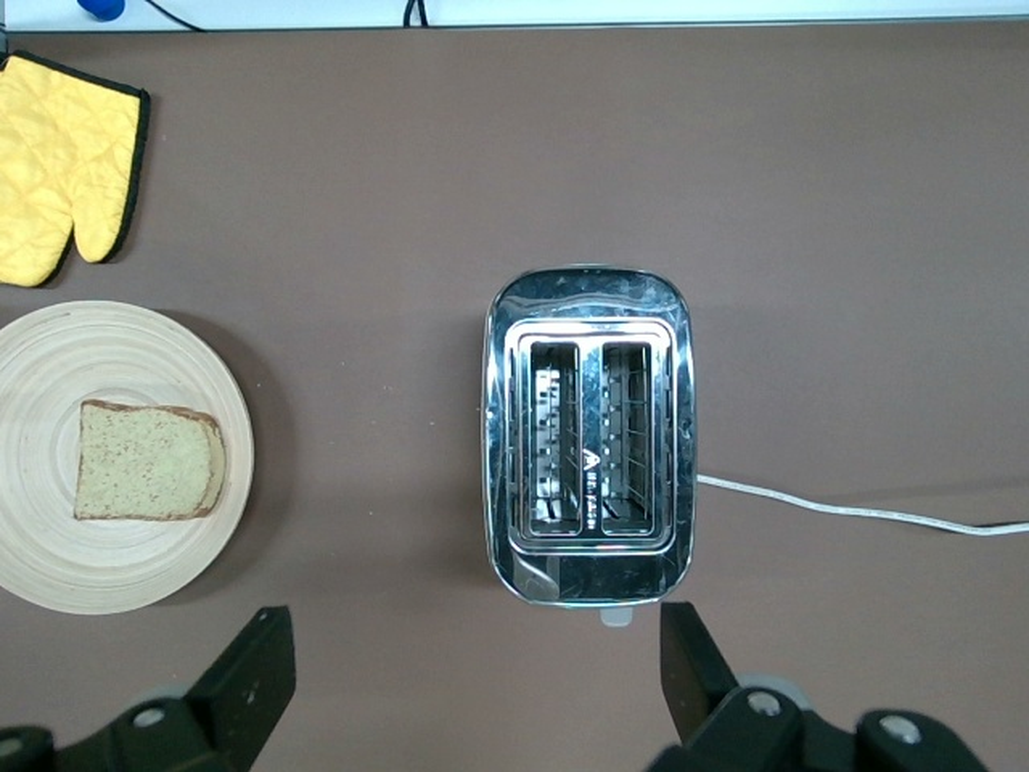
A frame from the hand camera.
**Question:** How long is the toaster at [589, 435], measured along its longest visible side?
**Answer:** 24.5 centimeters

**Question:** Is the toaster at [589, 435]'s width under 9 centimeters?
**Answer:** no

